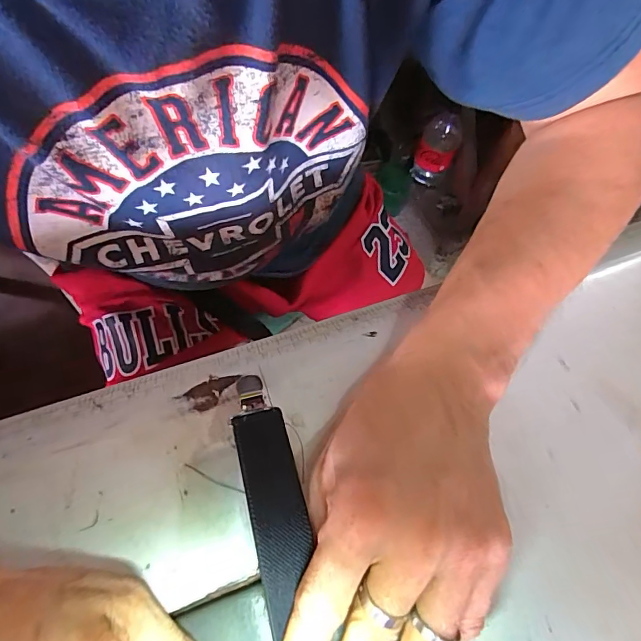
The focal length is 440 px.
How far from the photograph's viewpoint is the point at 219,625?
20.9 centimetres

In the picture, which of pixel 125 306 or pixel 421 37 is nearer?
pixel 421 37

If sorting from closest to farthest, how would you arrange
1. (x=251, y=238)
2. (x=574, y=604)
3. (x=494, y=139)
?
(x=574, y=604)
(x=251, y=238)
(x=494, y=139)

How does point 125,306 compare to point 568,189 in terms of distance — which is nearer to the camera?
point 568,189

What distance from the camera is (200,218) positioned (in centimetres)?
29.2

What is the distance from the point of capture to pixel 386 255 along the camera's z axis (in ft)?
1.769

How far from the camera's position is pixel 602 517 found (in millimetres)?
235

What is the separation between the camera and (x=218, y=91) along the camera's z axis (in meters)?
0.225

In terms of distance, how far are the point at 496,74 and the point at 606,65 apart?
6.0 centimetres

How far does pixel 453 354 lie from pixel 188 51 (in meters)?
0.190

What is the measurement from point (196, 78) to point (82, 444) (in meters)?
0.197

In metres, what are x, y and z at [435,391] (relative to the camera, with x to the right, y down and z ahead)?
(0.054, 0.033, 0.205)

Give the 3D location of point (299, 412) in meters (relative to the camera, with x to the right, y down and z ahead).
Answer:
(-0.012, 0.051, 0.246)

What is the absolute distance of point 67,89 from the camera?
196mm

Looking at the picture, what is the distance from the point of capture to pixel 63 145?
22.1 cm

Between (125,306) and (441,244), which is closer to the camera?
(125,306)

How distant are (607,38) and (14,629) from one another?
1.278 feet

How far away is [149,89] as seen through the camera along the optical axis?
0.209 meters

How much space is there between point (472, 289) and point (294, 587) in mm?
162

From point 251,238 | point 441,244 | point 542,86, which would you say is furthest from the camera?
point 441,244

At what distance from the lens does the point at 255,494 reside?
198 mm

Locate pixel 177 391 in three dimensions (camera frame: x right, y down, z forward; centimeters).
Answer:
(-8.2, 4.1, 25.4)

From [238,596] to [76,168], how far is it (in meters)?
0.232
